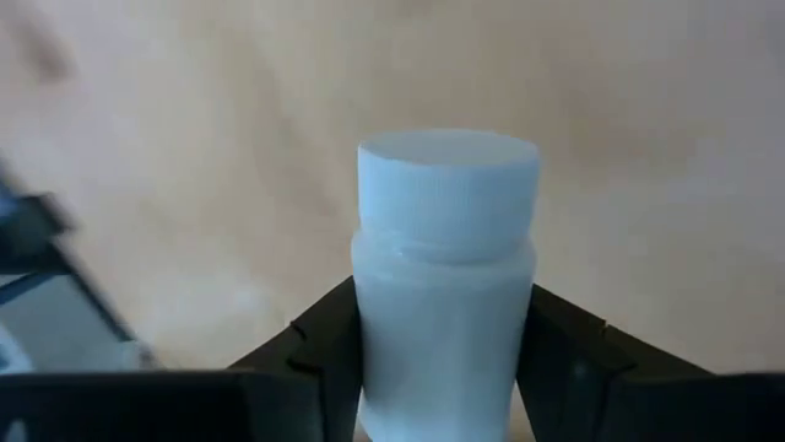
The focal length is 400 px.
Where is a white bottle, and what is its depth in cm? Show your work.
Location: (443, 252)
Opposite edges: (356, 284), (530, 289)
Span in pixels = √((530 − 356)² + (289 − 284)²) = 174 px
Physical span ≈ 3.4 cm
Depth = focal length × physical span / span in pixels = 400 × 3.4 / 174 = 7.8 cm
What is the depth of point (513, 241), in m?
0.07
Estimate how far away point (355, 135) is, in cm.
15.2
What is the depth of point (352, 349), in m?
0.08
